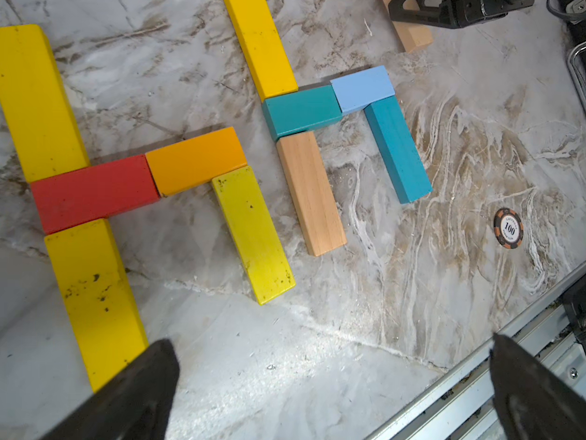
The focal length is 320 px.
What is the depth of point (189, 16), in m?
0.25
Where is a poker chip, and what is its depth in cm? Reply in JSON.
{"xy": [508, 223], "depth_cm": 33.7}
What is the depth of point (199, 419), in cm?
20.4
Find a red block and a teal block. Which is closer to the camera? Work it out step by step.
Red block: at (101, 191), depth ~ 19.3 cm
Teal block: at (389, 126), depth ~ 28.5 cm
Comparison: 19.3 < 28.5
Closer to the camera: red block
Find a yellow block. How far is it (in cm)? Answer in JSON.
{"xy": [82, 250], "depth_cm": 18.5}
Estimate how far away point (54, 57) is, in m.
0.21
